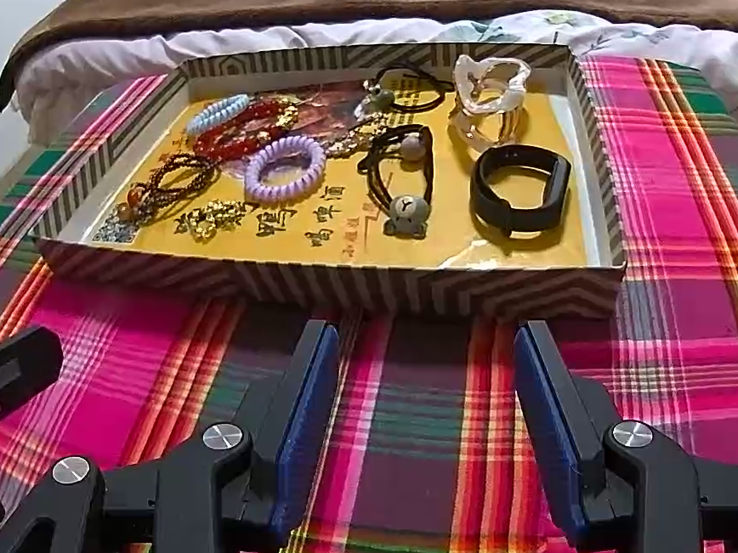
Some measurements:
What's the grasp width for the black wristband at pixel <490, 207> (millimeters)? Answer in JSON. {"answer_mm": 50}
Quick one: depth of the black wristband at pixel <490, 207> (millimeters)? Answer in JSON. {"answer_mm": 266}
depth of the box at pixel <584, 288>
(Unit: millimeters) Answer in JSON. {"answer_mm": 210}
